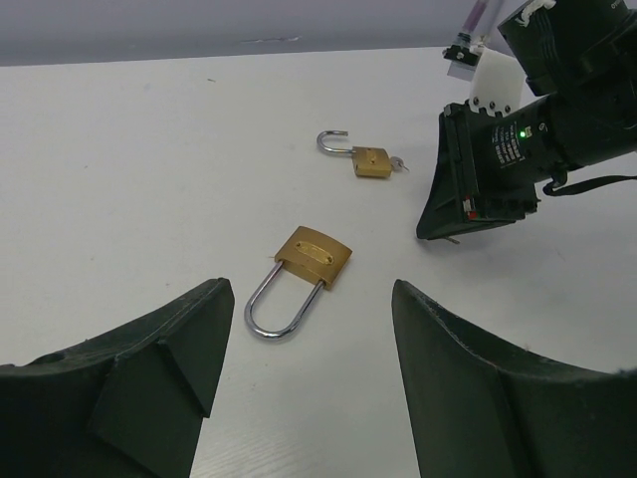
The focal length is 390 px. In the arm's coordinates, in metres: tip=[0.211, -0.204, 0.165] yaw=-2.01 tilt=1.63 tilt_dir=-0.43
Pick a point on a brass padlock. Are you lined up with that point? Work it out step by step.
Brass padlock: at (311, 254)
Where the gripper would land, going straight down: (280, 420)
Offset right in the picture ~ 0.014 m
Offset up in the picture ~ 0.137 m
Picture right, in the arm's axes = (cos(yaw), sin(yaw)) = (cos(-2.01), sin(-2.01)) = (-0.425, -0.905)
Picture up, in the arm's axes = (-sin(yaw), cos(yaw)) = (0.905, -0.425)
Move = offset right * picture right + offset up * picture up = 0.014 * (-0.425, -0.905) + 0.137 * (0.905, -0.425) = (0.118, -0.071) m
Goal = tip + move = (0.211, -0.204) + (0.118, -0.071) = (0.329, -0.275) m
Distance to move = sqrt(0.118**2 + (-0.071)**2) = 0.138 m
Lined up (within 0.02 m)? 0.138 >= 0.02, so no
